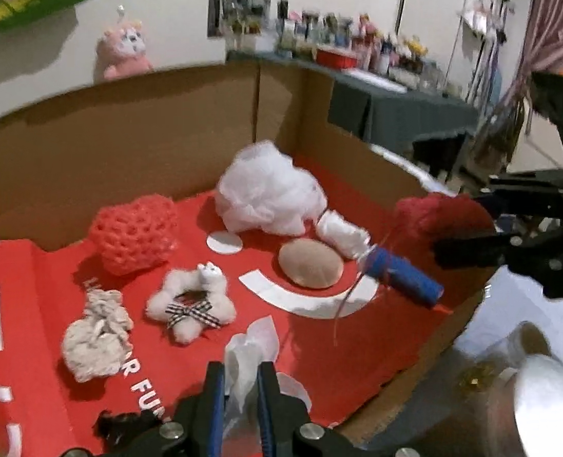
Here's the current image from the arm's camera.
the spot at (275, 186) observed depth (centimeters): 25.8
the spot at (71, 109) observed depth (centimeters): 18.9
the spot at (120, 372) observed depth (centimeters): 16.3
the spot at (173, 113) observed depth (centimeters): 25.3
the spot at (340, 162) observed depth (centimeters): 34.1
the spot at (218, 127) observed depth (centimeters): 29.3
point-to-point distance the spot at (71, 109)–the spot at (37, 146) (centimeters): 3.9
